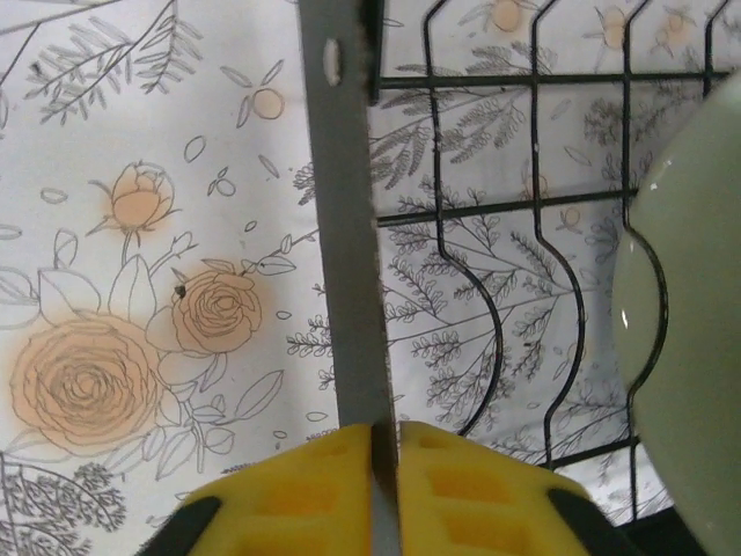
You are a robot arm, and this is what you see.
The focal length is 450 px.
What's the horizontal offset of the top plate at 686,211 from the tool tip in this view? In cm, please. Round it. Right 10 centimeters
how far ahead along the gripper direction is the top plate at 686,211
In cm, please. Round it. ~8 centimeters
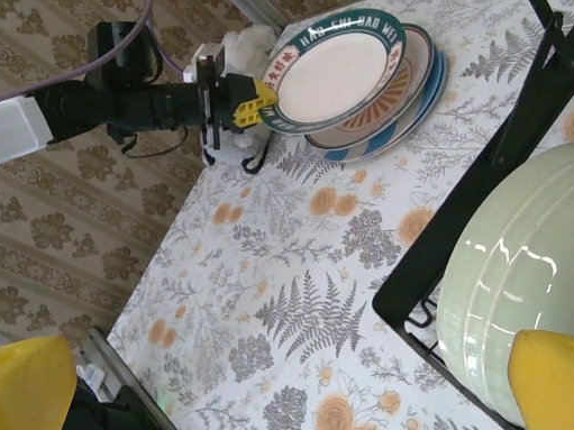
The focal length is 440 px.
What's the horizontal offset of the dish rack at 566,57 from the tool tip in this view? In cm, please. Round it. Right 22 centimeters
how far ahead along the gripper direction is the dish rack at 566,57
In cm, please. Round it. ~28 centimeters
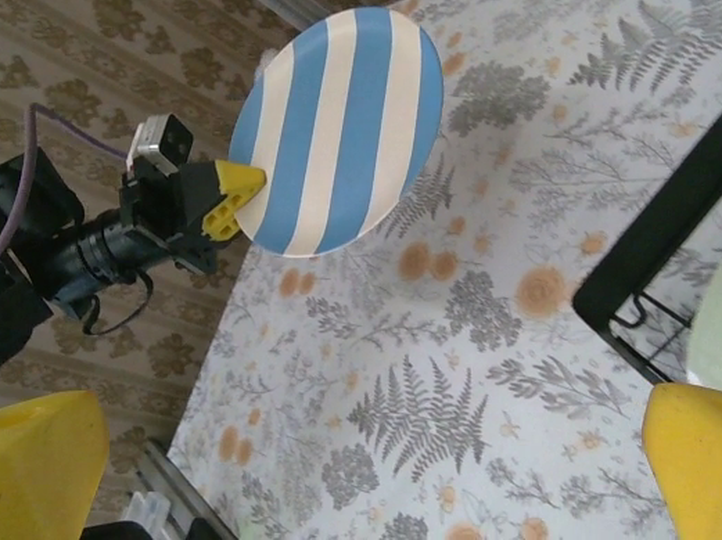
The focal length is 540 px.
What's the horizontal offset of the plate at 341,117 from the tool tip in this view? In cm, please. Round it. Left 2 centimeters
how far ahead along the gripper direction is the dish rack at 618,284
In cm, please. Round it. ~20 centimeters
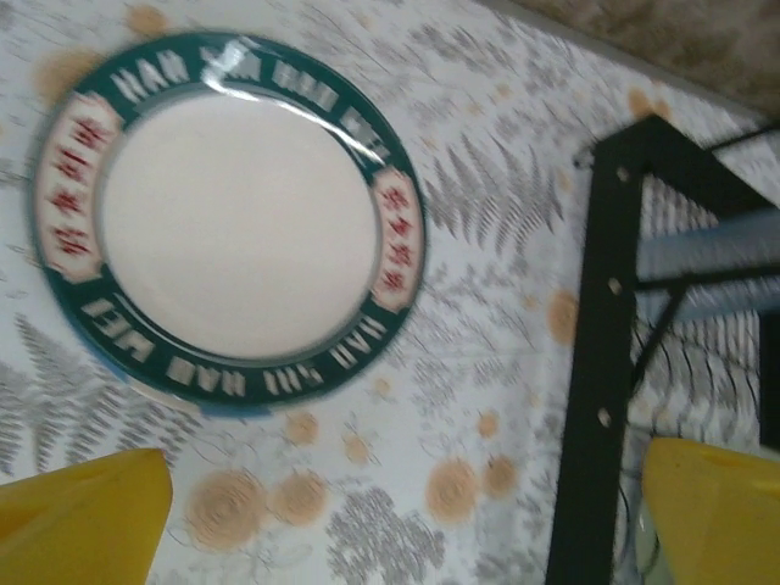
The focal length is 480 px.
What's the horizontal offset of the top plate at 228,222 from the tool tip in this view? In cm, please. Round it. Left 9 centimeters
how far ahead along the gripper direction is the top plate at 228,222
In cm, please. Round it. ~18 centimeters
